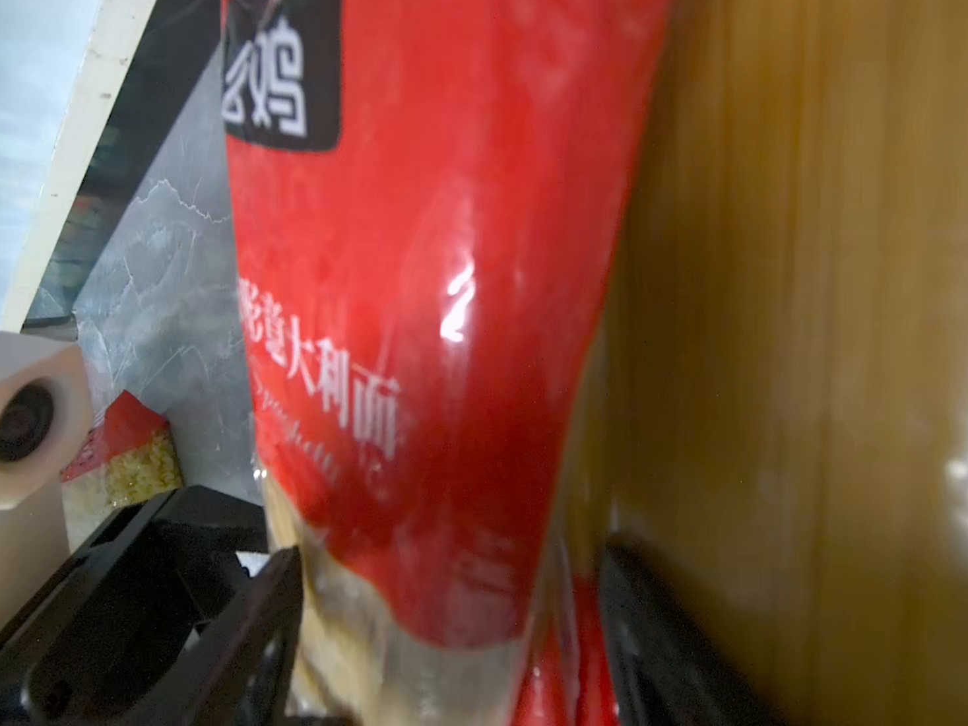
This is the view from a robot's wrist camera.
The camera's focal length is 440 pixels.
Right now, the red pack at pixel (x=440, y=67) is 9 cm from the gripper tips.
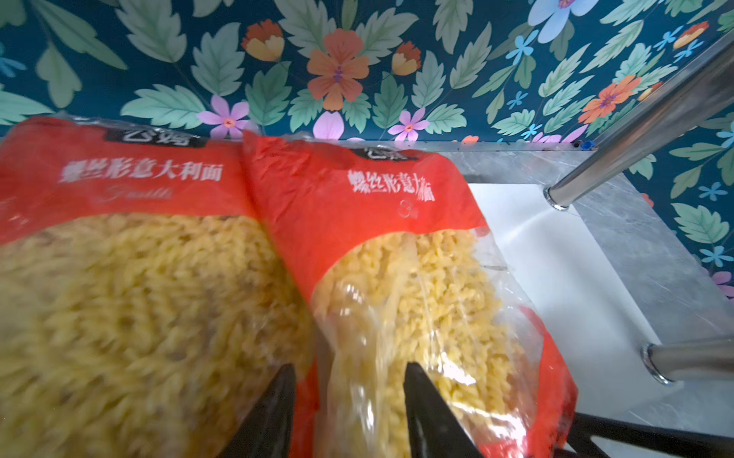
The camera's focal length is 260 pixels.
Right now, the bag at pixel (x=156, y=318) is 9 cm from the gripper tips.
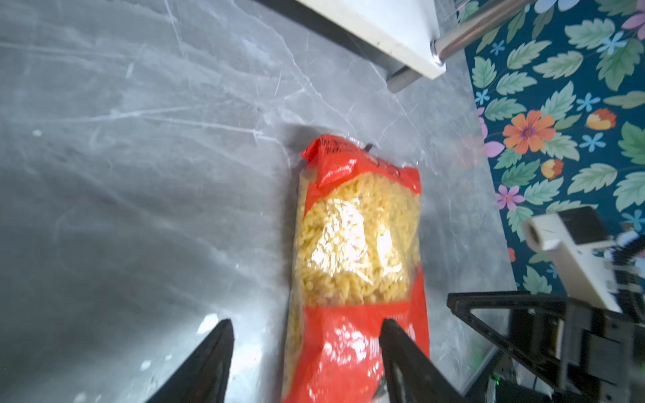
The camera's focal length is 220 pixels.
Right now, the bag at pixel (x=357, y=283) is 8 cm from the gripper tips.
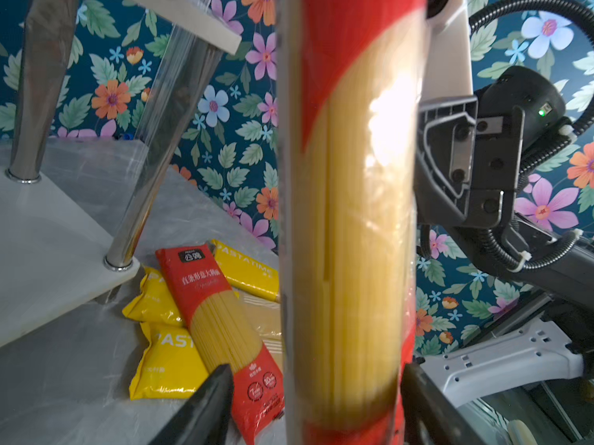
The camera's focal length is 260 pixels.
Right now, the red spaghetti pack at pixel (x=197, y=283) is 36 cm from the gripper tips.
